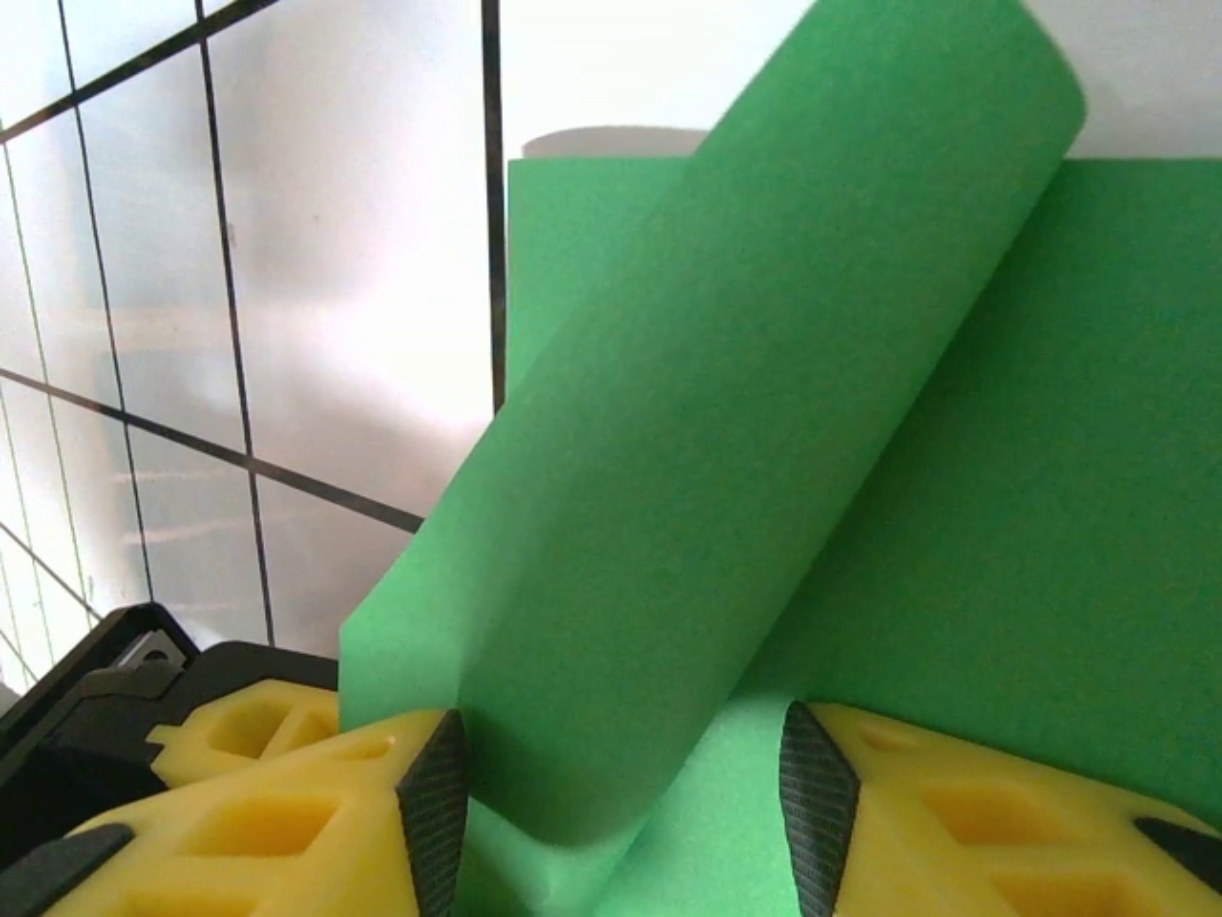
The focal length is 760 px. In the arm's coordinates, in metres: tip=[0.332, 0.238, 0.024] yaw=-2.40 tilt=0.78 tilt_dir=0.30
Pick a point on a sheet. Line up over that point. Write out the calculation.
Sheet: pixel (1068, 478)
Spot straight below the gripper: (627, 745)
Error right in the picture ≈ 0.043 m
Error up in the picture ≈ 0.035 m
Picture right, in the arm's axes = (cos(yaw), sin(yaw)) = (cos(-2.40), sin(-2.40)) = (-0.737, -0.675)
Picture up, in the arm's axes = (-sin(yaw), cos(yaw)) = (0.675, -0.737)
Move = error right × picture right + error up × picture up = 0.043 × (-0.737, -0.675) + 0.035 × (0.675, -0.737) = (-0.008, -0.055) m
New position = tip + move = (0.332, 0.238) + (-0.008, -0.055) = (0.324, 0.183) m
Distance to move = √((-0.008)² + (-0.055)²) = 0.056 m
Lined up before moving (within 0.02 m)? 0.056 ≥ 0.02, so no
